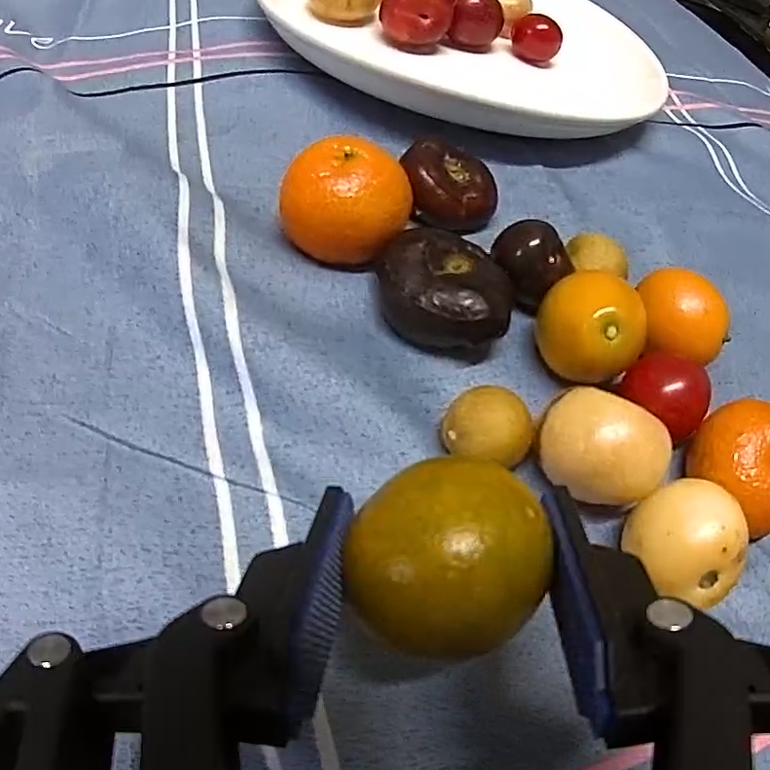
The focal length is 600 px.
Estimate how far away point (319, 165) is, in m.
0.186
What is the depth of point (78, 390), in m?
0.150
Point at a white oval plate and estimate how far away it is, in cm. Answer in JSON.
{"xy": [601, 71], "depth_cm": 35.5}
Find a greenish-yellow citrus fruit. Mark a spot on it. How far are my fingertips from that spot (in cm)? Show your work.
Where the fingertips would meet: pixel (442, 505), depth ≈ 13.1 cm
Greenish-yellow citrus fruit: pixel (447, 556), depth ≈ 9.1 cm
Forward = object depth - fingertip depth = 9.1 - 13.1 = -4.0 cm
Right of the fingertips ≈ 0.1 cm
Down from the fingertips ≈ -0.2 cm
Straight-line distance = sqrt(forward^2 + right^2 + down^2) = sqrt((-4.0)^2 + 0.1^2 + (-0.2)^2) = 4.0 cm
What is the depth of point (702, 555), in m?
0.138
